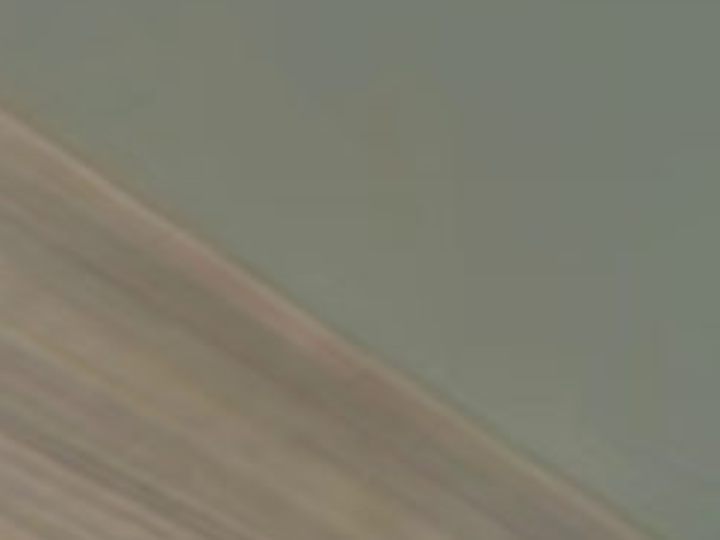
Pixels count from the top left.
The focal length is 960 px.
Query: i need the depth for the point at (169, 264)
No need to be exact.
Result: 0.60 m.
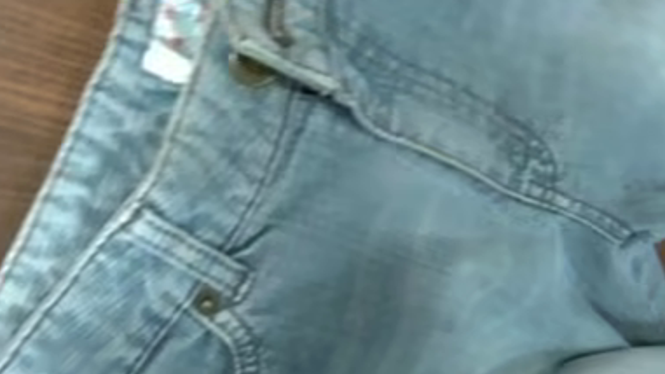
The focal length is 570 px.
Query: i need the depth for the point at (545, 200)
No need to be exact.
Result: 0.30 m.
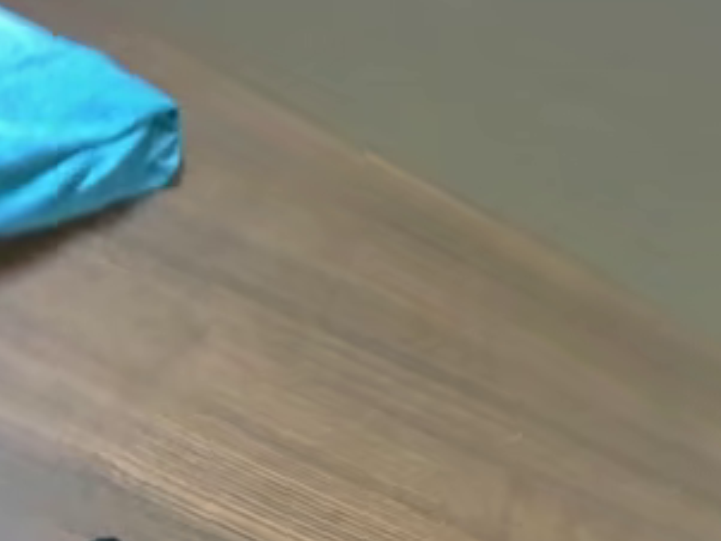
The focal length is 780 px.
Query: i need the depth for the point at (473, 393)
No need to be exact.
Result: 0.42 m.
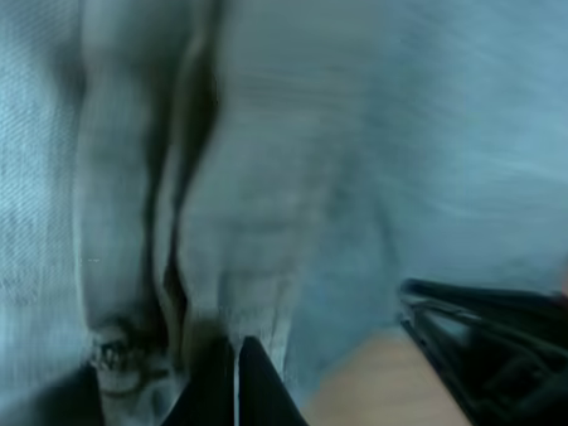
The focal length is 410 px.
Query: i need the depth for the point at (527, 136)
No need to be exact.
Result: 0.21 m.
